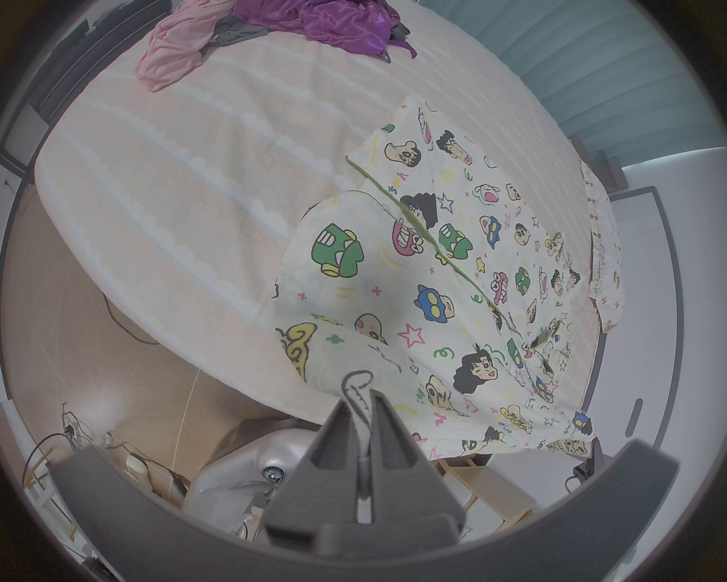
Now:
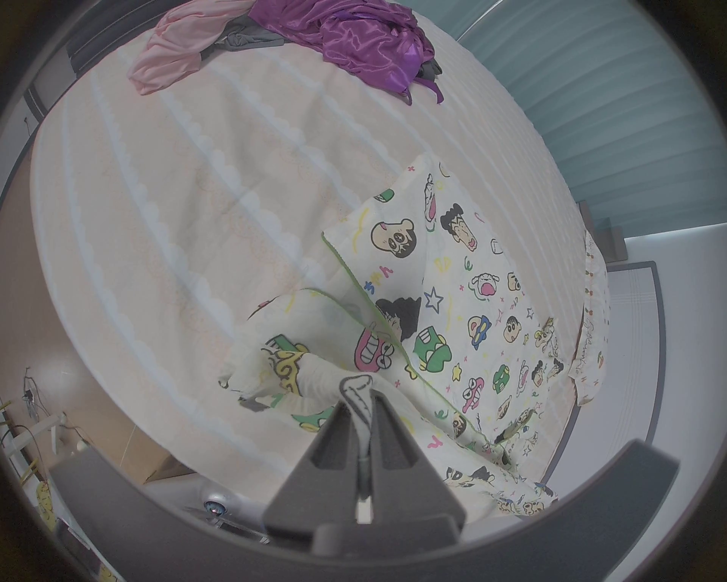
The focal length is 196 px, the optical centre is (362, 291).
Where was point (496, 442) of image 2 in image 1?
[533, 347]
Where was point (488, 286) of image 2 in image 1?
[490, 194]
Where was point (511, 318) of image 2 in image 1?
[519, 225]
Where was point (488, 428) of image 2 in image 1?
[522, 329]
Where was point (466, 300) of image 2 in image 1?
[473, 204]
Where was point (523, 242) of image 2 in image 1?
[515, 163]
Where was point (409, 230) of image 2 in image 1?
[413, 148]
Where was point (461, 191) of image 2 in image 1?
[448, 121]
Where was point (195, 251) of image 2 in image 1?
[246, 181]
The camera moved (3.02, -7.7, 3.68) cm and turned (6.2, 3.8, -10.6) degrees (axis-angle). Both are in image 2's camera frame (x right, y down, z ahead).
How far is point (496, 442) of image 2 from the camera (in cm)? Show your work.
Same point in image 1: (533, 347)
Lens distortion: too large to triangulate
Depth by eye ≈ 24.2 cm
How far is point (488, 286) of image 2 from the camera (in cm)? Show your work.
Same point in image 1: (490, 194)
Lens distortion: too large to triangulate
Depth by eye ≈ 24.0 cm
